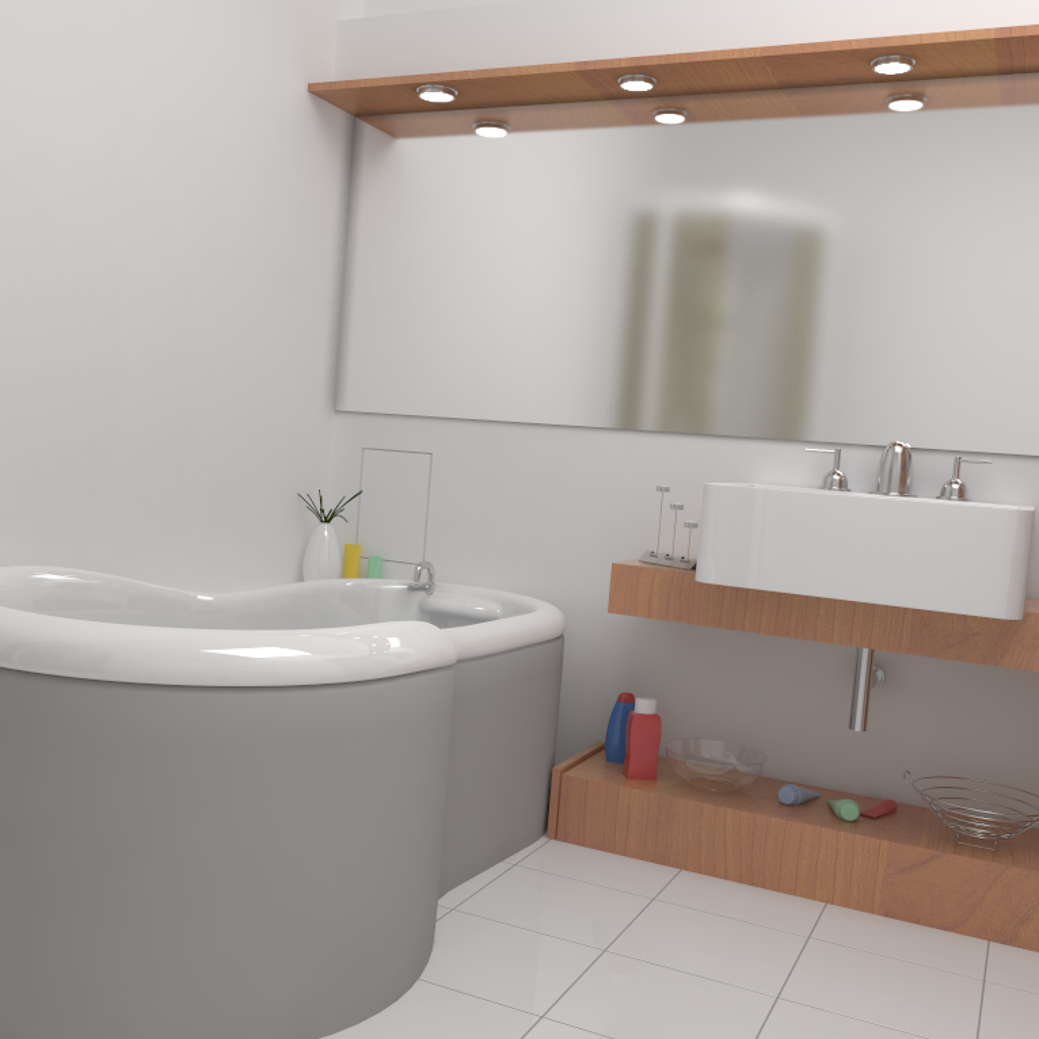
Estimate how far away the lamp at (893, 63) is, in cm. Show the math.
Endpoints: (870, 64), (914, 64)
Physical size: about 10.2 cm
Size in pixels = 914 - 870 = 44 px
Focal length: about 1200 px
Distance = focal length * physical size / size in pixels = 1200 * 10.2 / 44 = 278.2 cm
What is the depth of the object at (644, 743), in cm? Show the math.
Endpoints: (646, 698), (639, 780)
Physical size: about 20.7 cm
Size in pixels = sqrt((646 - 639)^2 + (780 - 698)^2) = 82 px
Distance = focal length * physical size / size in pixels = 1200 * 20.7 / 82 = 302.9 cm
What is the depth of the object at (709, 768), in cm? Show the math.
Endpoints: (666, 748), (764, 762)
Physical size: about 24.6 cm
Size in pixels = sqrt((764 - 666)^2 + (762 - 748)^2) = 99 px
Distance = focal length * physical size / size in pixels = 1200 * 24.6 / 99 = 298.2 cm
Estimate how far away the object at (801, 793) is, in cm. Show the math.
Endpoints: (779, 788), (820, 796)
Physical size: about 10.0 cm
Size in pixels = sqrt((820 - 779)^2 + (796 - 788)^2) = 42 px
Distance = focal length * physical size / size in pixels = 1200 * 10.0 / 42 = 285.7 cm
